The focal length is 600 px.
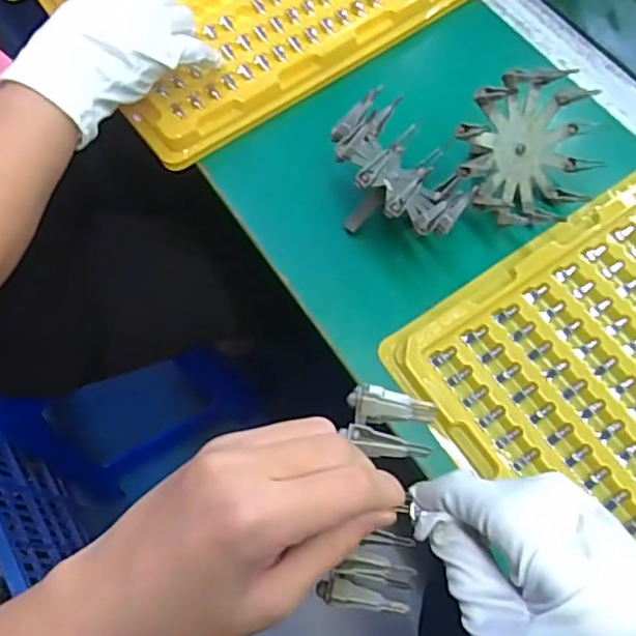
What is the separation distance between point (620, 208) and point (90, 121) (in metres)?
0.372

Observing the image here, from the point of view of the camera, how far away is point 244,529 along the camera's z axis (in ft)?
0.676

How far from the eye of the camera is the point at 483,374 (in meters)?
0.397

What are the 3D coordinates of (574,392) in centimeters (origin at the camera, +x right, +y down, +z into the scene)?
(16.8, 4.8, 39.5)

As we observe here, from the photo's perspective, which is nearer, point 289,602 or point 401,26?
point 289,602

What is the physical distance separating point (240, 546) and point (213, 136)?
0.353 m

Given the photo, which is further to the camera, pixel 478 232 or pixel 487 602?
pixel 478 232

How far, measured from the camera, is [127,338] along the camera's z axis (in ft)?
2.114

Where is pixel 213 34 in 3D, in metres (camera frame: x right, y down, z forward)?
(-0.088, -0.239, 0.509)

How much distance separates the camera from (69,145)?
401 mm

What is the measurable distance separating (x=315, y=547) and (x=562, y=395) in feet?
0.756

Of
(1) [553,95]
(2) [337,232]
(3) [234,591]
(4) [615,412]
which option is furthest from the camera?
(2) [337,232]

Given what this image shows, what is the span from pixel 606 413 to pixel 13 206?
39.4 centimetres

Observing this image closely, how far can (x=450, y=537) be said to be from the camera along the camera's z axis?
0.239 metres

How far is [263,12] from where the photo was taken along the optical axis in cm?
51.4

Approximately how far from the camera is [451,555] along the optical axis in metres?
0.238

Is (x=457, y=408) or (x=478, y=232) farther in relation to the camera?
(x=478, y=232)

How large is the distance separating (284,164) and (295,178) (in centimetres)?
1.6

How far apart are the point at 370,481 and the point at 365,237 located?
275mm

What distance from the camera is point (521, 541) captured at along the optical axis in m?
0.208

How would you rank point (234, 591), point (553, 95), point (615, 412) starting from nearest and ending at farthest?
1. point (234, 591)
2. point (615, 412)
3. point (553, 95)

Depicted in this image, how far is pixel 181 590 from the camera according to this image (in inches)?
8.51

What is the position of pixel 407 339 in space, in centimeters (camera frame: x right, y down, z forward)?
(6.0, 1.4, 40.8)
